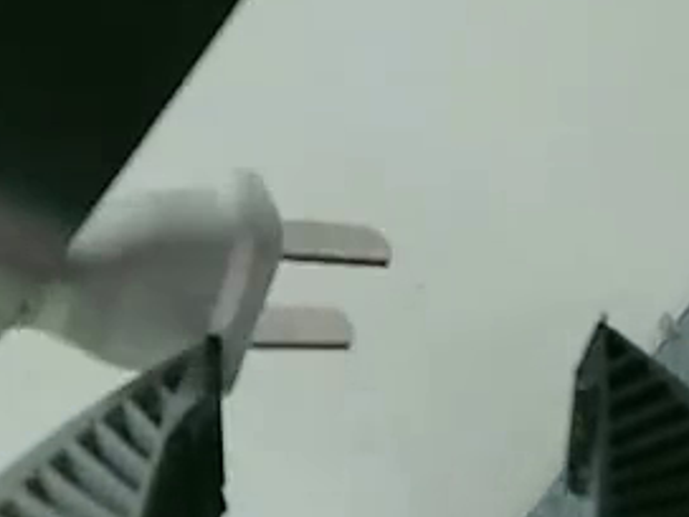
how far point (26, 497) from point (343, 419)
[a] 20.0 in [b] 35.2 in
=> [a] 20.0 in
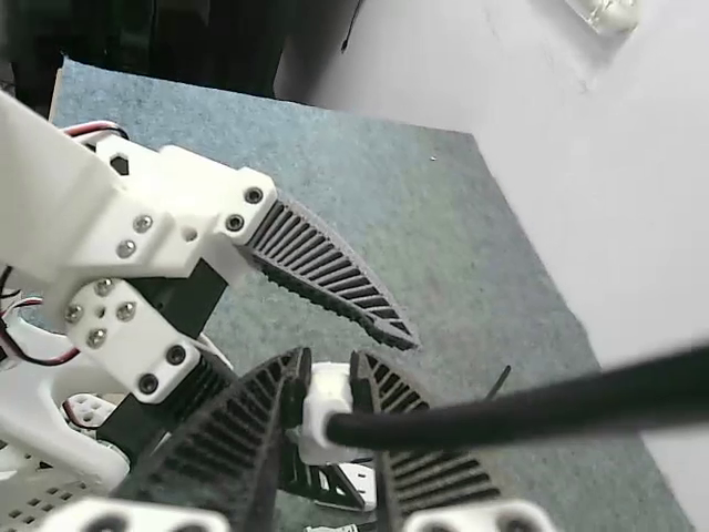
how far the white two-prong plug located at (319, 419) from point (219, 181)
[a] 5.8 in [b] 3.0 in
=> [b] 3.0 in
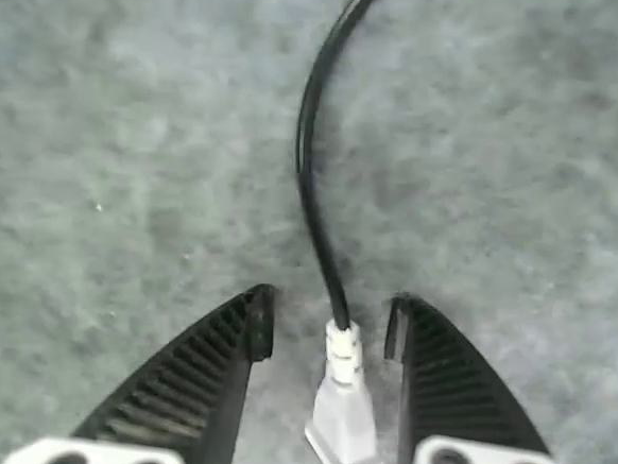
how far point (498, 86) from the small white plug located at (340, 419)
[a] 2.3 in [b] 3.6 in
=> [b] 3.6 in
